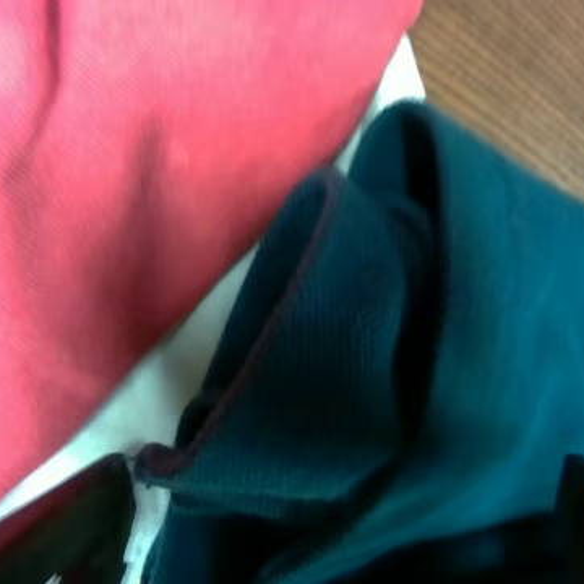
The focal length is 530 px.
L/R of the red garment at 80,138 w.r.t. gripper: left
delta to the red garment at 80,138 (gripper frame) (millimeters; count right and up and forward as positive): -41, 58, 14
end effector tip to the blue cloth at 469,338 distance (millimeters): 35
